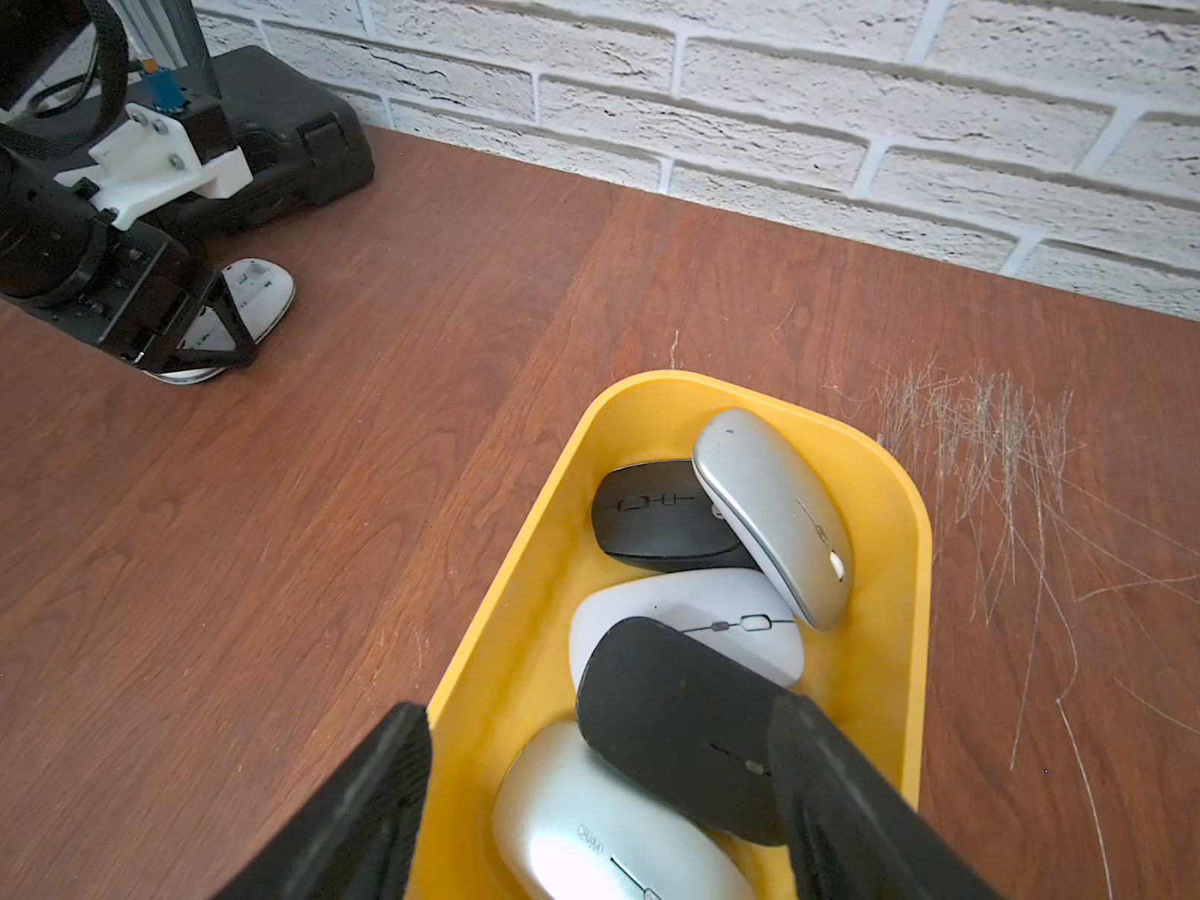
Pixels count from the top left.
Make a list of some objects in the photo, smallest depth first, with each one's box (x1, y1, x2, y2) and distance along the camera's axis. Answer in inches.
1. silver computer mouse: [492, 722, 753, 900]; 7.8 in
2. black computer mouse: [576, 617, 789, 845]; 8.2 in
3. silver computer mouse: [692, 409, 853, 629]; 9.3 in
4. yellow plastic bin: [408, 371, 931, 898]; 9.4 in
5. white computer mouse: [569, 568, 804, 691]; 9.5 in
6. black computer mouse: [591, 460, 758, 572]; 10.4 in

